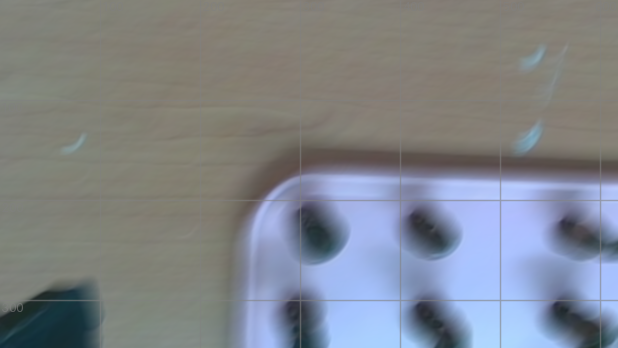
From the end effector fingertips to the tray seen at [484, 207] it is 0.22 metres.
